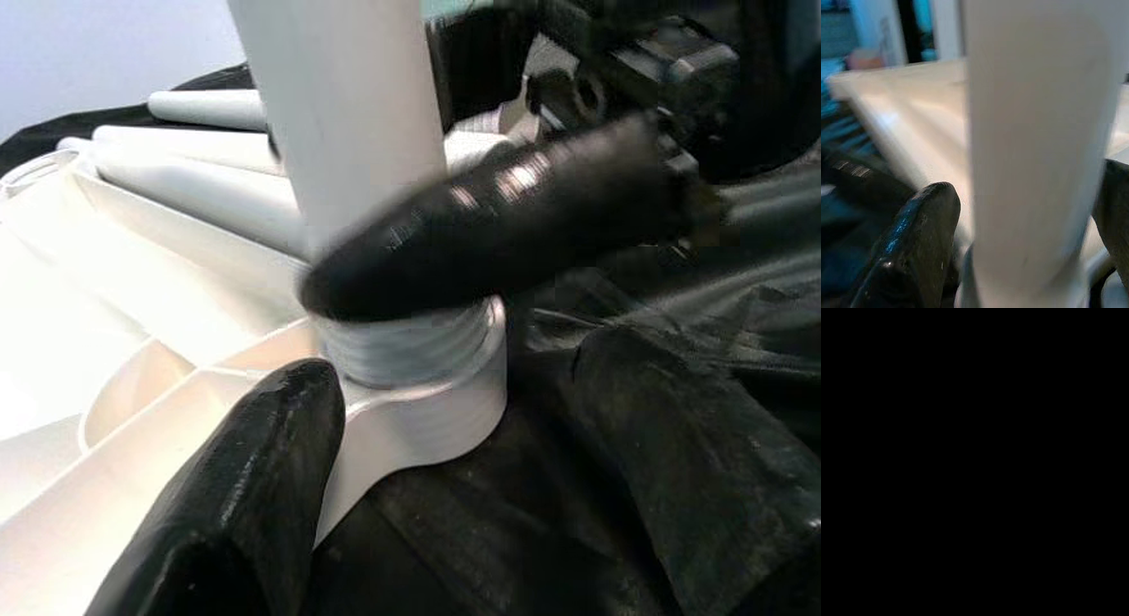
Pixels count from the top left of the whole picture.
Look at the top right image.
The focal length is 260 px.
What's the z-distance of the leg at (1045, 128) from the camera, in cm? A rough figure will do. ~6 cm
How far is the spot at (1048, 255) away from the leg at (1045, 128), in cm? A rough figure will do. ~4 cm
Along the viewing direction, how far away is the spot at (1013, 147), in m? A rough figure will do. ~0.06 m
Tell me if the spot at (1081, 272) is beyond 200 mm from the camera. No
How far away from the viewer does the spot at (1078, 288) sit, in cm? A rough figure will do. ~8 cm
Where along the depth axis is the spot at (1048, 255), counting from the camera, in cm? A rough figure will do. ~7 cm
